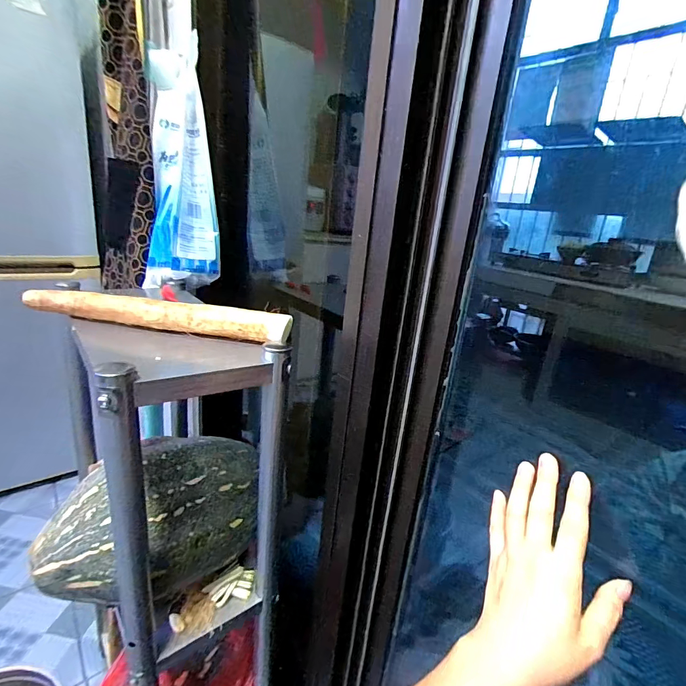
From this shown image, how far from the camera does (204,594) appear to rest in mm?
518

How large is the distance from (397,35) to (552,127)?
6.940 ft

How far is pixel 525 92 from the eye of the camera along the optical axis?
2080mm

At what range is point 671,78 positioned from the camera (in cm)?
180.4

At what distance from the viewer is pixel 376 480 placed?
1.618 ft

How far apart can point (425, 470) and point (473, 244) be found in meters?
0.255

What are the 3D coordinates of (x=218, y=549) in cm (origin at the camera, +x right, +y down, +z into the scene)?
(-15.7, 26.0, 49.4)

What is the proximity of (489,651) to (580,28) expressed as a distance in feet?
8.612

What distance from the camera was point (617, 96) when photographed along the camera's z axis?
1915mm

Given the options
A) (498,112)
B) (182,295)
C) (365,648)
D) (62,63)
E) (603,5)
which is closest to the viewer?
(498,112)

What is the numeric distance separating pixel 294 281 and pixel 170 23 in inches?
20.01

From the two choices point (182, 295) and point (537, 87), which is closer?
point (182, 295)

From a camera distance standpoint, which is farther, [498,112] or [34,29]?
[34,29]

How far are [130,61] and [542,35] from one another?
2.159m

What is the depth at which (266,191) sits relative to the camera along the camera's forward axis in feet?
2.513

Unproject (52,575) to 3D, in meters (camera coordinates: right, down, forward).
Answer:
(-0.312, 0.250, 0.421)

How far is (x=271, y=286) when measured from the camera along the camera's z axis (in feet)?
2.624

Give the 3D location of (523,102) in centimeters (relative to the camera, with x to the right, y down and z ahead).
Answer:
(93.8, -125.2, 204.3)

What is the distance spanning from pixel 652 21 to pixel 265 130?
7.041ft

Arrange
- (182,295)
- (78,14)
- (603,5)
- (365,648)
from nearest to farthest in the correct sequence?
(365,648), (182,295), (78,14), (603,5)

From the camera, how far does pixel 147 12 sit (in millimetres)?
666

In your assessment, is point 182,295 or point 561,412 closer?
point 182,295

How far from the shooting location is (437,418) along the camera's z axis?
1.420ft
